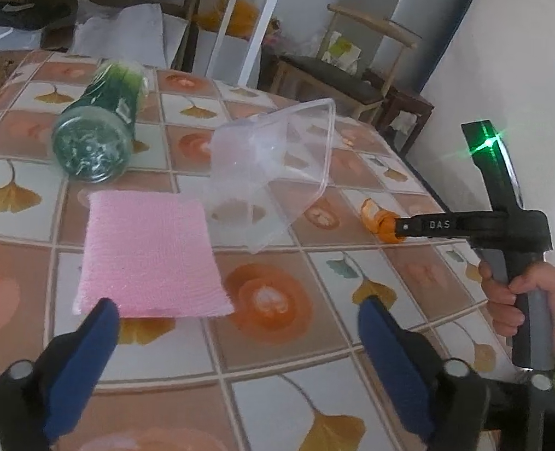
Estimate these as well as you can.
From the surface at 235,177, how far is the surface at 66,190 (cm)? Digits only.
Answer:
13.8
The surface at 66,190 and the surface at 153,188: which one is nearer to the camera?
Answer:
surface at 66,190
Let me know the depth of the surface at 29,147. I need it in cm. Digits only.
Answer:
24.4
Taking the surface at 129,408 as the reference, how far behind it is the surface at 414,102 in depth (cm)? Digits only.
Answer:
133.4
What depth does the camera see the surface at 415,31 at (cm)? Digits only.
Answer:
170.4
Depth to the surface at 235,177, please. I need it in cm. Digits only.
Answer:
23.8
